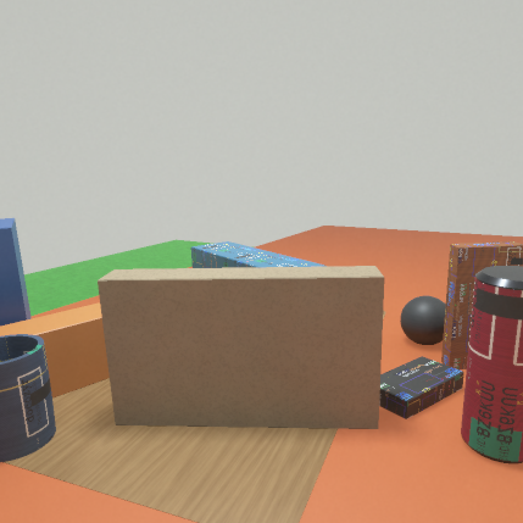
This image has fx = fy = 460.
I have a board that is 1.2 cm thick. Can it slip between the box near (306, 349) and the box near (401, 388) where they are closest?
No.
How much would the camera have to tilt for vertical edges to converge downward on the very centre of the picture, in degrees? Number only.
77
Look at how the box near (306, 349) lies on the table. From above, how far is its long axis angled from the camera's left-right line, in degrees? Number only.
4
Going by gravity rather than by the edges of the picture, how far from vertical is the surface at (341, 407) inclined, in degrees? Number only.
0
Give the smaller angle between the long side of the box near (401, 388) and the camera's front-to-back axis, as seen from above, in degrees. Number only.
54
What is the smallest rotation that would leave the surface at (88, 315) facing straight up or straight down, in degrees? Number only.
2
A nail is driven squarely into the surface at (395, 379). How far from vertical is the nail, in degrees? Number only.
0
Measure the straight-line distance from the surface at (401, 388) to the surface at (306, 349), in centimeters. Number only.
10.5
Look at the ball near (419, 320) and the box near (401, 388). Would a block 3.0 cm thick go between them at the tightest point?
Yes.
